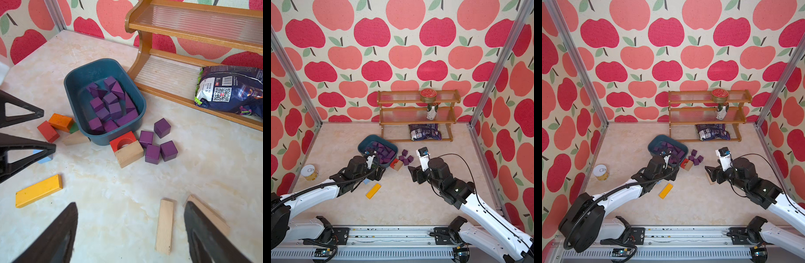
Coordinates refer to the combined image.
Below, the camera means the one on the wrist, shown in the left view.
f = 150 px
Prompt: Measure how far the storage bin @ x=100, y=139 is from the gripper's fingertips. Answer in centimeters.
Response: 23.3 centimeters

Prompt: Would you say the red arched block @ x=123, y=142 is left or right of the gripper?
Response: left

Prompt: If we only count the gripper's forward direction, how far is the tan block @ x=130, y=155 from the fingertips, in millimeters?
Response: 198 millimeters

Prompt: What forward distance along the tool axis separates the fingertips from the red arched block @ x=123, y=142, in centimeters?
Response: 23.6 centimeters

